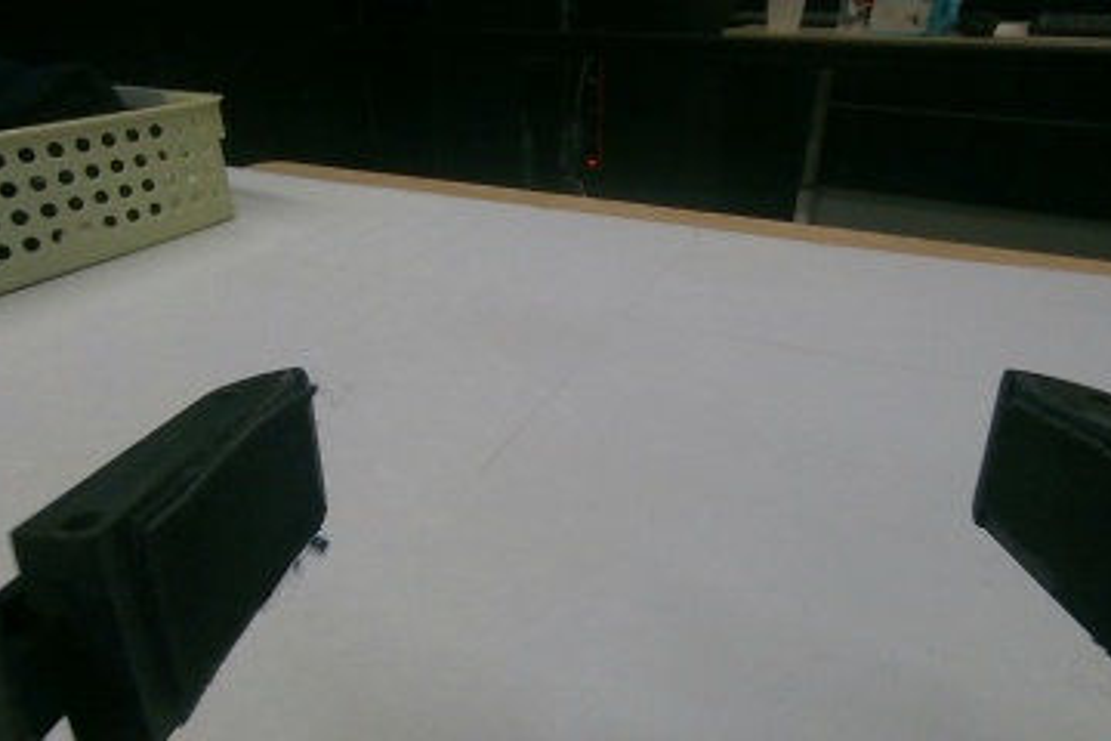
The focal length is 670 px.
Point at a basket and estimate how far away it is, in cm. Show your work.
Pixel: (78, 186)
Opposite edges: (53, 126), (96, 261)
Apparent size = √((96 − 53)² + (261 − 126)²) = 142 px
Physical size ≈ 7.7 cm
Depth = focal length × physical size ÷ apparent size = 670 × 7.7 ÷ 142 = 36.3 cm
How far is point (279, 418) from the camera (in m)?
0.079
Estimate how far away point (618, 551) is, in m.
0.204
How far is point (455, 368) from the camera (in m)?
0.298
